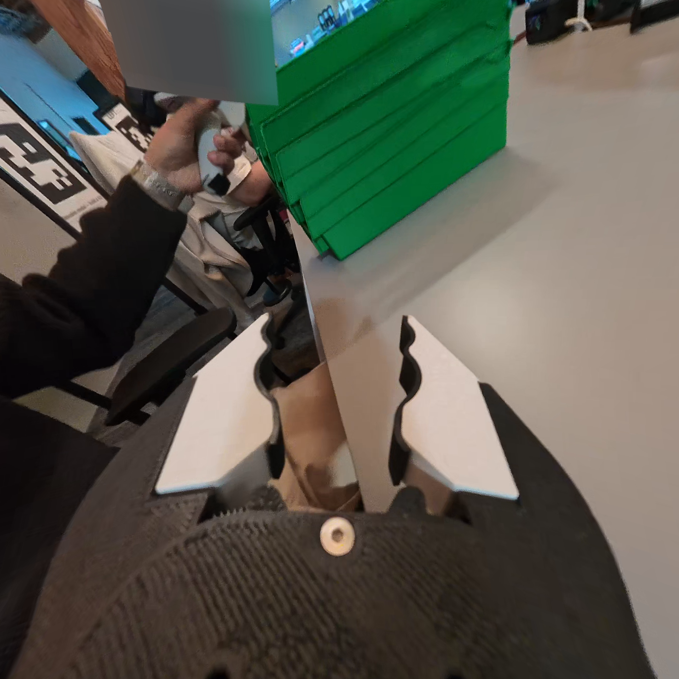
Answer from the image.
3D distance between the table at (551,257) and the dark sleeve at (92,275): 50.9 cm
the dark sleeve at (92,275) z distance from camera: 36.4 cm
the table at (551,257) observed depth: 23.8 cm
